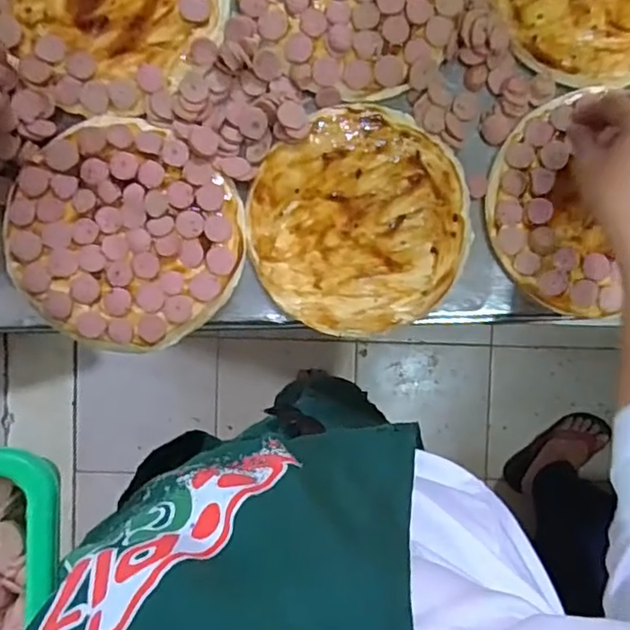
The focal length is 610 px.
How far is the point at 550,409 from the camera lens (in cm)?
140.4

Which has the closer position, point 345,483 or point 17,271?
point 345,483

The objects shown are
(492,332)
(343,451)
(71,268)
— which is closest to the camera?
(343,451)

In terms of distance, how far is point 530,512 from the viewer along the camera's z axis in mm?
1307

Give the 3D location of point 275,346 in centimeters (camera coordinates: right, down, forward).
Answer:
(-8.8, 7.3, 138.0)

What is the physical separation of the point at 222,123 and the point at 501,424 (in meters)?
1.07

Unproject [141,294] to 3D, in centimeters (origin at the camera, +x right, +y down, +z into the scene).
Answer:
(-15.0, -1.7, 54.2)

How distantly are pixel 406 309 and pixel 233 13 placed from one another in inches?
12.26

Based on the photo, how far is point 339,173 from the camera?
56.1 centimetres

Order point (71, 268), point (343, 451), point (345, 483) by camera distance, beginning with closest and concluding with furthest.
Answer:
point (345, 483) < point (343, 451) < point (71, 268)

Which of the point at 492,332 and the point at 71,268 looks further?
the point at 492,332

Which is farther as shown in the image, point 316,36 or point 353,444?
point 316,36

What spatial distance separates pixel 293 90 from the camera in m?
0.57

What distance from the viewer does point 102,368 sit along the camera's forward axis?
1.39 meters

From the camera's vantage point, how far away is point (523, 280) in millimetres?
555

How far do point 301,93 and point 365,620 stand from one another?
1.582ft

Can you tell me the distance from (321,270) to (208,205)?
115mm

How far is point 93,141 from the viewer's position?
56.0cm

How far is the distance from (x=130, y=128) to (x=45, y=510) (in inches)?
13.85

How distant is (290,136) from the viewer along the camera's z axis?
1.824 feet

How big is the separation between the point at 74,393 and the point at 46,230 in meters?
0.92

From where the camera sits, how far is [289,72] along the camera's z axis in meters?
0.57

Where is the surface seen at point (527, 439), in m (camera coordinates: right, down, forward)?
(0.500, 0.291, 1.396)
